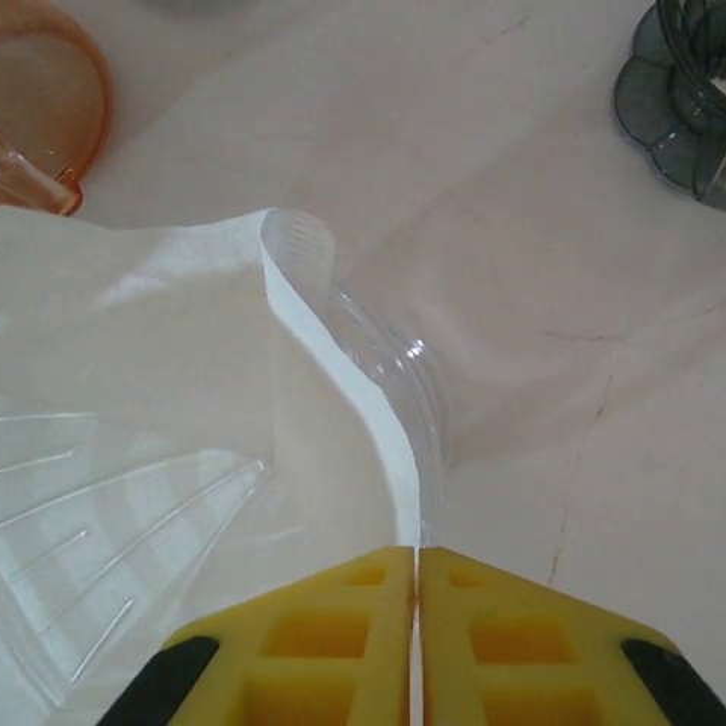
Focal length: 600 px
(1) I want to add a text label beside the orange cup at (12, 106) on its side away from the gripper. Should it go to the right or left of the orange cup at (12, 106)?
Solution: left
(2) Sweeping your eyes across from the right edge, would the orange cup at (12, 106) be seen after or before the midpoint?
Solution: after
